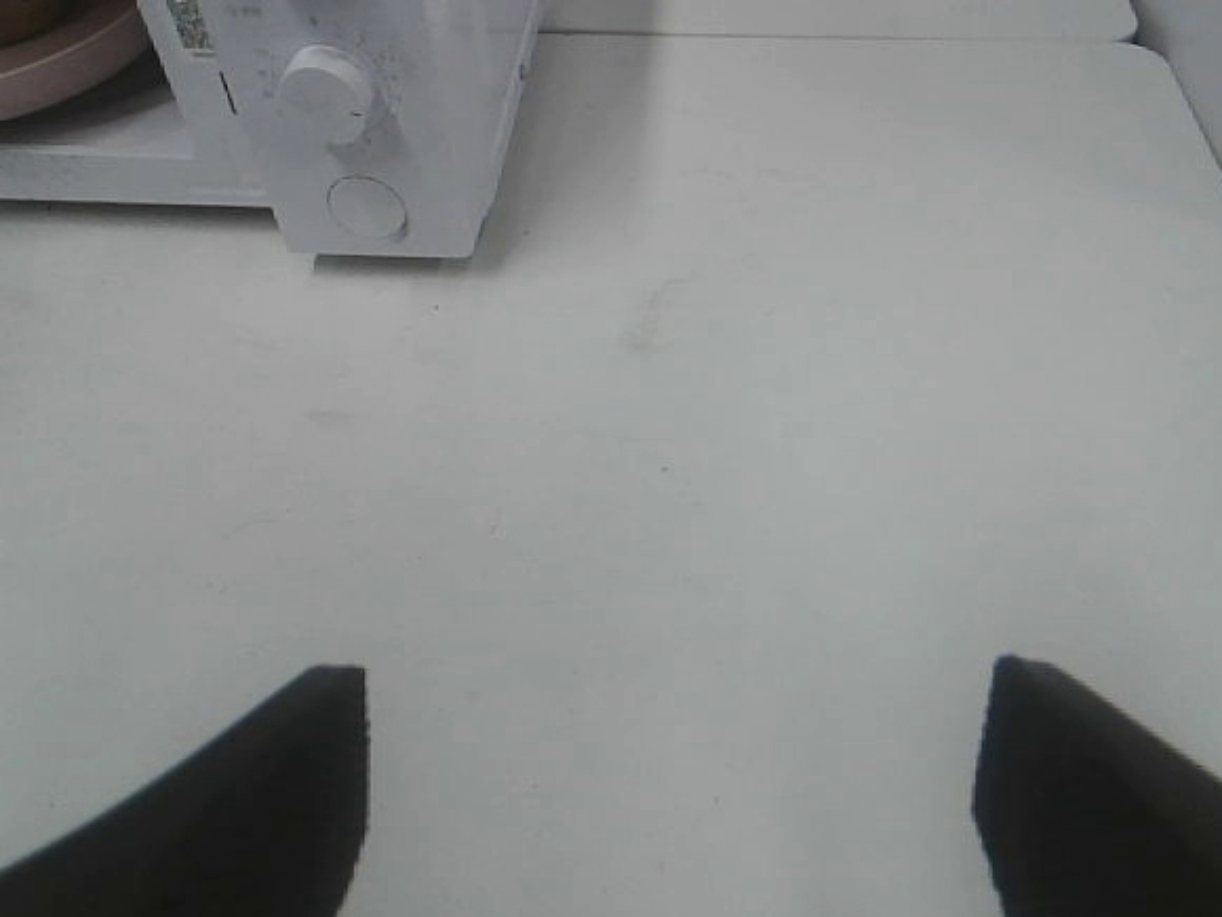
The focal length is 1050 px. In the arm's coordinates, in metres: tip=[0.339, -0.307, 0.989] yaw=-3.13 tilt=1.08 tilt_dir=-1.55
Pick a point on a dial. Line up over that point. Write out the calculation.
Dial: pixel (325, 91)
Spot straight below the gripper: below the picture
Gap right in the picture ≈ -0.136 m
Gap up in the picture ≈ 0.344 m
Picture right, in the arm's axes = (cos(yaw), sin(yaw)) = (cos(-3.13), sin(-3.13)) = (-1.000, -0.012)
Picture up, in the arm's axes = (-sin(yaw), cos(yaw)) = (0.012, -1.000)
Move = gap right · picture right + gap up · picture up = -0.136 · (-1.000, -0.012) + 0.344 · (0.012, -1.000) = (0.140, -0.342) m
Target = tip + move = (0.339, -0.307) + (0.140, -0.342) = (0.479, -0.649) m
Distance to move = √(0.140² + (-0.342)²) = 0.370 m
Already lined up (within 0.02 m)? 0.370 ≥ 0.02, so no
